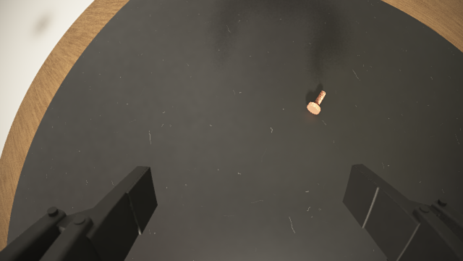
> How far is the bolt at pixel (315, 106) displaced sideways from the gripper fingers, in millimetres? No need to be exact. Number only. Use signs: + is right.
71
> What lateral offset do the fingertips have to make up to be aligned with the point at (239, 127), in millimetres? No need to be exact. Number only. Positive means right.
-5
> Is the point at (424, 38) less than 1000 mm from the gripper's fingertips?
yes
> What's the lateral misalignment of the point at (290, 254) relative to the jaws, in millimetres? No need to be exact. Number only. Positive means right.
44
